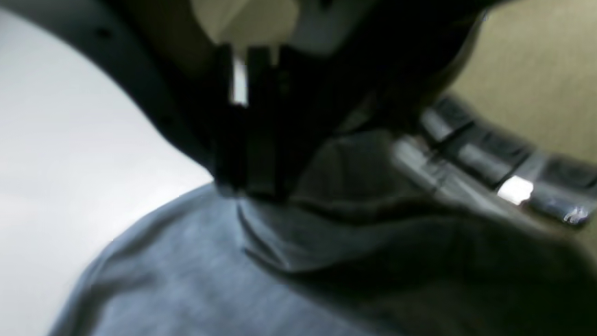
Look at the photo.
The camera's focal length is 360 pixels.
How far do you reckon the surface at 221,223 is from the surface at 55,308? ~176 mm
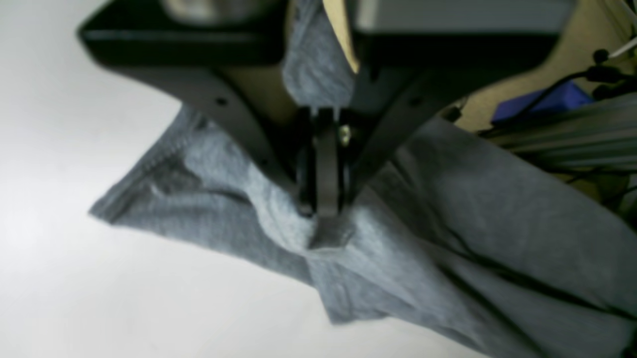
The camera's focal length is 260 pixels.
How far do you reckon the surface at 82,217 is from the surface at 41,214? ~31 mm
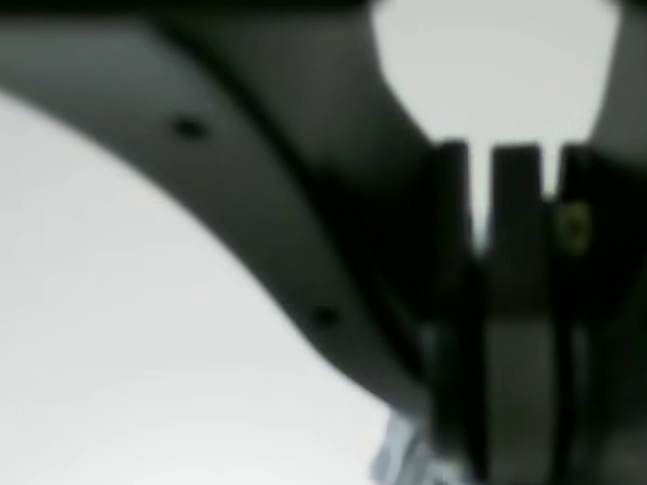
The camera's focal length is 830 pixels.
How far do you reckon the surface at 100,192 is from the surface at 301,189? ~240 mm
